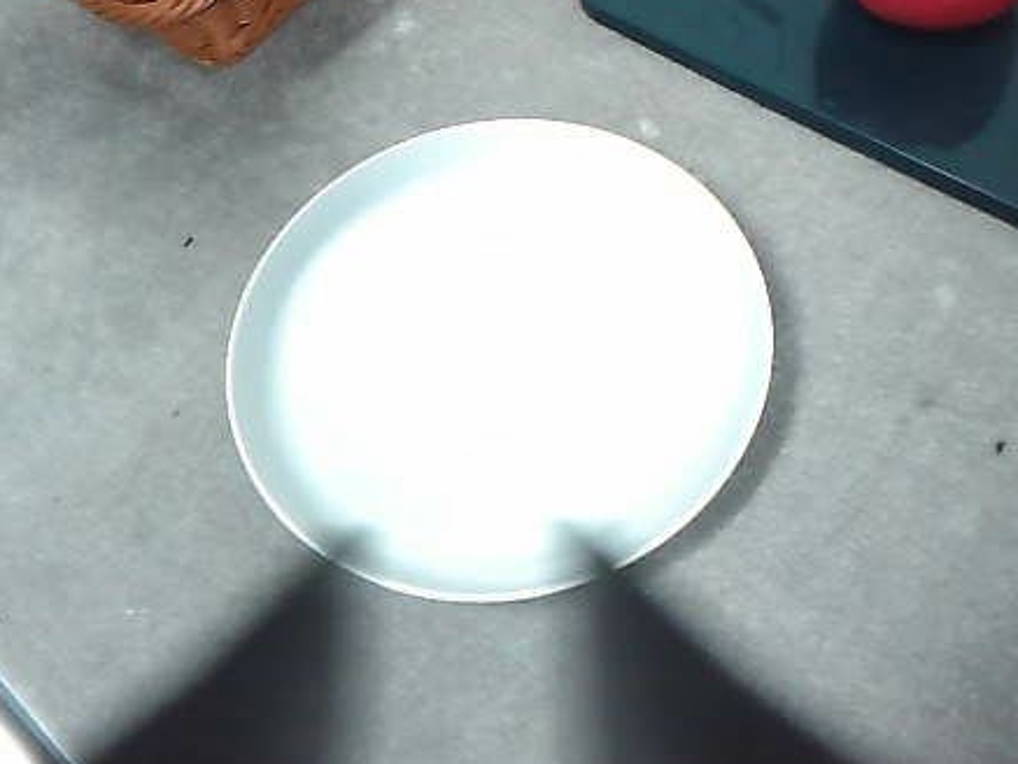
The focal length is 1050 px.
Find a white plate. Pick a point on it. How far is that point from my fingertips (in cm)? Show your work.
Where the fingertips would meet: pixel (467, 556), depth ≈ 12.3 cm
White plate: pixel (499, 341), depth ≈ 37.2 cm
Forward = object depth - fingertip depth = 37.2 - 12.3 = 24.9 cm
Right of the fingertips ≈ 1.3 cm
Down from the fingertips ≈ -1.7 cm
Straight-line distance = √(forward² + right² + down²) = √(24.9² + 1.3² + (-1.7)²) = 25.0 cm
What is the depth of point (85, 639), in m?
0.346
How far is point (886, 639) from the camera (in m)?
0.303
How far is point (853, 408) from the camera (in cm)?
33.9
